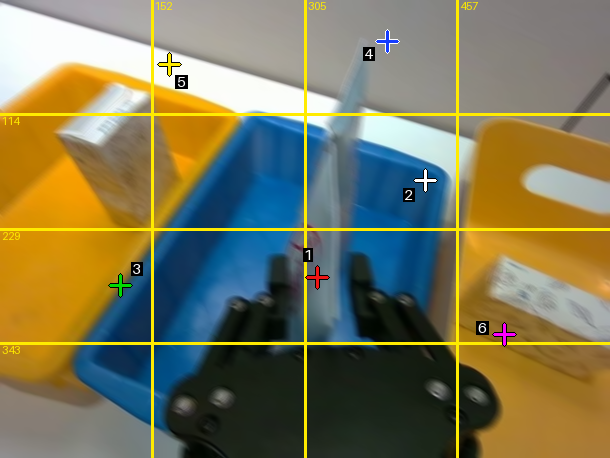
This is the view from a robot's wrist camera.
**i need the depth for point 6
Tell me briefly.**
281 millimetres or so.

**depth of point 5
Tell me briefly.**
Close to 475 millimetres.

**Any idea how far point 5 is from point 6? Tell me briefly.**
About 476 millimetres, straight-line.

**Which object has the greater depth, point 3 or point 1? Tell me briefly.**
Point 3 sits farther back.

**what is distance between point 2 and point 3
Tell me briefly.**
It comes to 238 millimetres.

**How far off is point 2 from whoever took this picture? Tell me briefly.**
Maybe 309 millimetres.

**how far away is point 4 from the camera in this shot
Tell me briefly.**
That's 400 millimetres.

